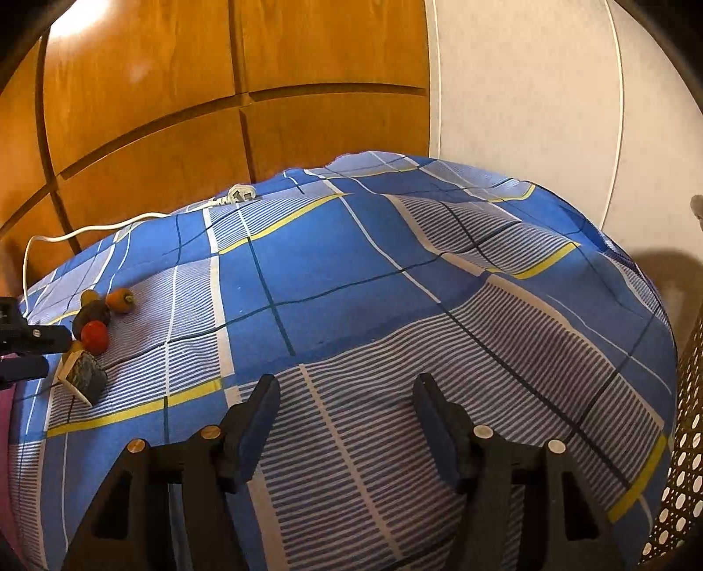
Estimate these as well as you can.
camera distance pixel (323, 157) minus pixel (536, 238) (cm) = 25.8
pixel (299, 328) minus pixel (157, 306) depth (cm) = -2.5
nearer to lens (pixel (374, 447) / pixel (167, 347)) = pixel (374, 447)
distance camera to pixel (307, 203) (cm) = 24.7
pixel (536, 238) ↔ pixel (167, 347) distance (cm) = 30.1
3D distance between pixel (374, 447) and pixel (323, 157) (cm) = 48.8
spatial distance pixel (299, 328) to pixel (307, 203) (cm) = 14.6
